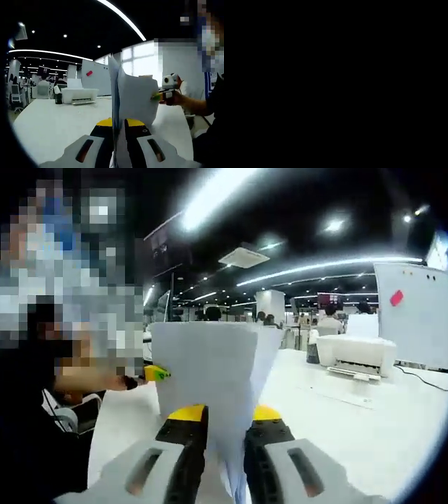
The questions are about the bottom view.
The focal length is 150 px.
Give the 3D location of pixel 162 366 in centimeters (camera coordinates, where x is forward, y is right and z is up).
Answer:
(26.0, -11.3, -5.6)

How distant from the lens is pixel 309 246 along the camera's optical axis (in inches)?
97.13

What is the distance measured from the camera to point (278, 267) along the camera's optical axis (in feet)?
12.144

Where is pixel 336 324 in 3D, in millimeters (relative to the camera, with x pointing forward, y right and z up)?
(1834, 1689, 177)

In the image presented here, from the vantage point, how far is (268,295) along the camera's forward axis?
5.416 metres

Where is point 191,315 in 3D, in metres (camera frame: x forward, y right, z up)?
(5.042, -1.110, 0.685)

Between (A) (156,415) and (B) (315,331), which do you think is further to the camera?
(B) (315,331)

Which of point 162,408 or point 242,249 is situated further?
point 242,249

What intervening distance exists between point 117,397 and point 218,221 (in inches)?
107.02

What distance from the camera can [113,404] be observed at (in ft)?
0.977

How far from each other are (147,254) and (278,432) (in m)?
1.104

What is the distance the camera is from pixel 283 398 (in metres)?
0.373

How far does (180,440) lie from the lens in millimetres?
60

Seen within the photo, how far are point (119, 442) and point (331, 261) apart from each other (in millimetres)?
4432

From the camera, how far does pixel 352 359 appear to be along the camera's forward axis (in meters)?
0.498

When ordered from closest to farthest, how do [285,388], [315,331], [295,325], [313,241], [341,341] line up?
[285,388] → [341,341] → [315,331] → [313,241] → [295,325]

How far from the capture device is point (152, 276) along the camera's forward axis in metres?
0.842

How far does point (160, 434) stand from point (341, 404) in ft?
1.414

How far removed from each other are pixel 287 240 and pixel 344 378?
9.848 ft

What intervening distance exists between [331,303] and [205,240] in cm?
282.2

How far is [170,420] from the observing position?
0.080 meters

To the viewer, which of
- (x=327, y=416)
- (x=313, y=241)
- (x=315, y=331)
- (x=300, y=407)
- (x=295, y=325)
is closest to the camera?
(x=327, y=416)

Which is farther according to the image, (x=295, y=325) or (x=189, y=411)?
(x=295, y=325)
